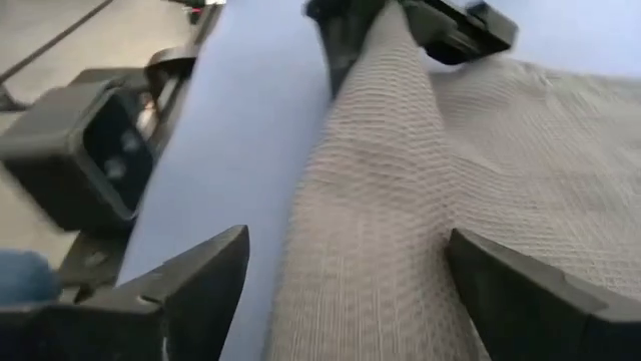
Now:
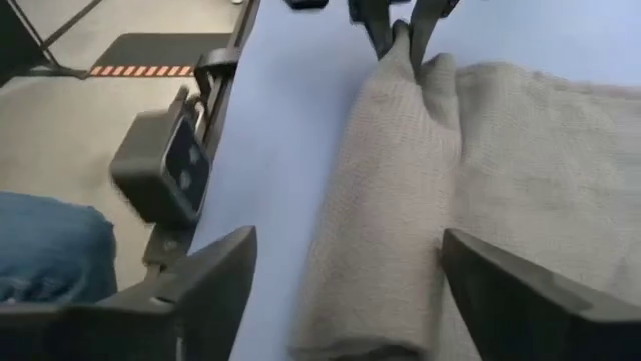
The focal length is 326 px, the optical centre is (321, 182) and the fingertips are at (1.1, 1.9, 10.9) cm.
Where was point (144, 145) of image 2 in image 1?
[50, 117]
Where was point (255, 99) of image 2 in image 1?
[216, 96]
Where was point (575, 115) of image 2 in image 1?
[583, 105]
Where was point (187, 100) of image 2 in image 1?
[129, 86]
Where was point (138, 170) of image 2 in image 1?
[37, 147]
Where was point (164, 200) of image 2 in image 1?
[83, 192]
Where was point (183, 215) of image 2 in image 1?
[112, 214]
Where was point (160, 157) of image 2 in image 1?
[71, 130]
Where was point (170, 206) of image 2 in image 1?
[92, 201]
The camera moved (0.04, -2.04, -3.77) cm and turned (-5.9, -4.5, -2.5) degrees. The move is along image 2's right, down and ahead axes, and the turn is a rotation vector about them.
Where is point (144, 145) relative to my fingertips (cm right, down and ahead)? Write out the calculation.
In image 1: (50, 117)
Lens distortion: small
Corrected for the turn = (50, 117) rotated by (5.9, 4.5, 2.5) degrees = (88, 75)
Disparity in y = 75 - 145 = -70 px
Pixels from centre = 75 - 182 = -107 px
Depth = (focal length * move down - pixels from centre * move ahead) / disparity = (326 * (-2.04) - (-107) * (-3.77)) / (-70) = (-665.04 - 403.39) / (-70) = -1068.43 / (-70) = 15.3 cm
Right of the camera = (x - centre x) * depth / focal length = (144 - 321) * 15.3 / 326 = -8.3 cm
Down from the camera = (y - centre y) * depth / focal length = (145 - 182) * 15.3 / 326 = -1.7 cm
From the fingertips = (right, down, depth) - fingertips = (-8.3, -1.7, 15.3) - (1.1, 1.9, 10.9) = (-9.4, -3.6, 4.4) cm
Would closing now pinch that exact spot? no
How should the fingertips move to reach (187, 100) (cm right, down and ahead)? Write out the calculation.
In image 1: (129, 86)
Lens distortion: small
Corrected for the turn = (129, 86) rotated by (5.9, 4.5, 2.5) degrees = (161, 45)
Disparity in y = 45 - 100 = -55 px
Pixels from centre = 45 - 182 = -137 px
Depth = (focal length * move down - pixels from centre * move ahead) / disparity = (326 * (-2.04) - (-137) * (-3.77)) / (-55) = (-665.04 - 516.49) / (-55) = -1181.53 / (-55) = 21.5 cm
Right of the camera = (x - centre x) * depth / focal length = (187 - 321) * 21.5 / 326 = -8.8 cm
Down from the camera = (y - centre y) * depth / focal length = (100 - 182) * 21.5 / 326 = -5.4 cm
From the fingertips = (right, down, depth) - fingertips = (-8.8, -5.4, 21.5) - (1.1, 1.9, 10.9) = (-9.9, -7.3, 10.6) cm
Would closing now pinch that exact spot? no
